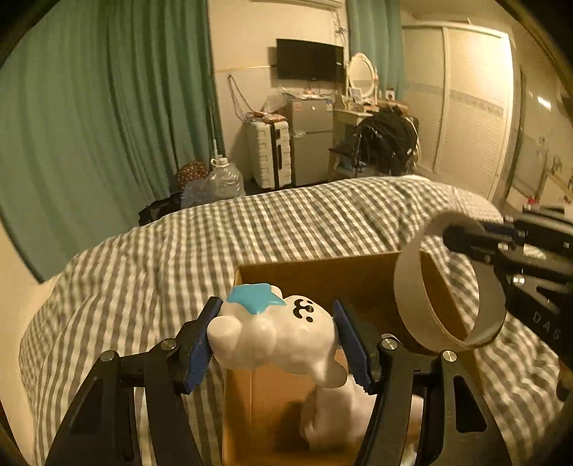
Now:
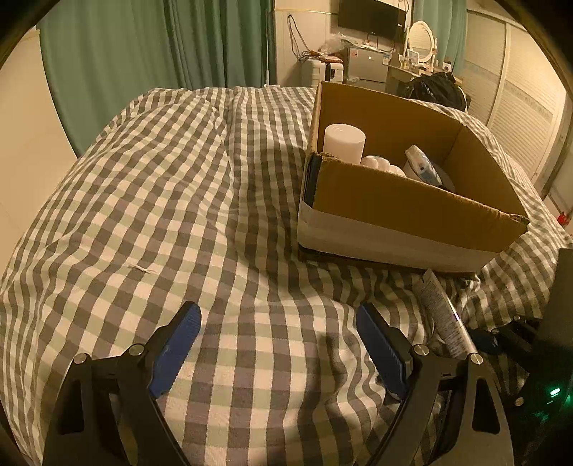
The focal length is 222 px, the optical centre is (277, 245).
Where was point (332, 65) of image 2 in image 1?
[276, 125]
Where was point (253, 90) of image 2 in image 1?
[183, 217]
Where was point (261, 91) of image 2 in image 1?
[192, 220]
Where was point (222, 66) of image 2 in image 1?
[170, 145]
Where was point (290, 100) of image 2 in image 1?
[222, 236]
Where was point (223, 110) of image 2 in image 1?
[152, 271]
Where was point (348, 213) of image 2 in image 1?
out of view
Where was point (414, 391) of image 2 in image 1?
on the gripper
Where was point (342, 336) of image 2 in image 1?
out of view
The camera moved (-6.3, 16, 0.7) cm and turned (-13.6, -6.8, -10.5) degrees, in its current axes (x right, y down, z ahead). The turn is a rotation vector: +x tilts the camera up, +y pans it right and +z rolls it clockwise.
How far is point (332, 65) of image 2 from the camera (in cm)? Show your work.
In image 1: (276, 125)
Lens distortion: too large to triangulate
Estimated depth ≈ 122.6 cm
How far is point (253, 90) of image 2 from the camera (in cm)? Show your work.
In image 1: (183, 217)
Lens distortion: too large to triangulate
Estimated depth ≈ 39.9 cm
